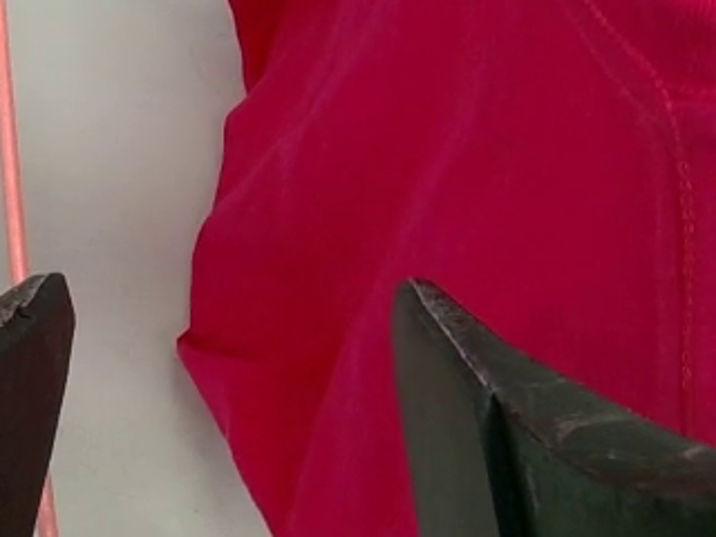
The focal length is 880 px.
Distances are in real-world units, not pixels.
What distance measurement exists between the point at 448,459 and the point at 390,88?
0.190m

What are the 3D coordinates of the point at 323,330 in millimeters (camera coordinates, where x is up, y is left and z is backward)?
(-23, 14, -338)

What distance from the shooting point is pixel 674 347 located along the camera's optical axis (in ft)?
0.535

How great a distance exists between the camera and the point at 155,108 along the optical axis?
0.537 meters

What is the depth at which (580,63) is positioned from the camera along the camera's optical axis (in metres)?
0.173

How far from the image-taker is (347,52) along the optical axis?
12.47 inches

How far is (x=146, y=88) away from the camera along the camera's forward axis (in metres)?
0.541

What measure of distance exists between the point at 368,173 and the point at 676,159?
152 millimetres

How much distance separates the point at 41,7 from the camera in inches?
21.64

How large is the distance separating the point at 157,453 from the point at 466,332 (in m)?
0.379

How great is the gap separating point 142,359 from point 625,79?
371 mm

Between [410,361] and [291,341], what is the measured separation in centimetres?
23.9

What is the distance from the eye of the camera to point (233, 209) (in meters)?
0.433

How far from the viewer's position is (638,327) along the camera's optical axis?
17.1cm

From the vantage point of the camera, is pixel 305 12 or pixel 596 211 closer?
pixel 596 211

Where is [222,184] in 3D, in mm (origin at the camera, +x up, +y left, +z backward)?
(48, 77, -491)

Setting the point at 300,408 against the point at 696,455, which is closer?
the point at 696,455

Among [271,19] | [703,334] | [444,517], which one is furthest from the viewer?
[271,19]

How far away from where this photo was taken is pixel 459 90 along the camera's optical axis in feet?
0.742

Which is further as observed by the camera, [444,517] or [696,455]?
[444,517]

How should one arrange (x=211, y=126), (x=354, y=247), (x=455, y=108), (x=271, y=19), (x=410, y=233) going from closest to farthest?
1. (x=455, y=108)
2. (x=410, y=233)
3. (x=354, y=247)
4. (x=271, y=19)
5. (x=211, y=126)

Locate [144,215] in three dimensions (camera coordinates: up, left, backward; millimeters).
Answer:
(31, 127, -511)

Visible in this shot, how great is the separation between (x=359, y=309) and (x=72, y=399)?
23.4 centimetres
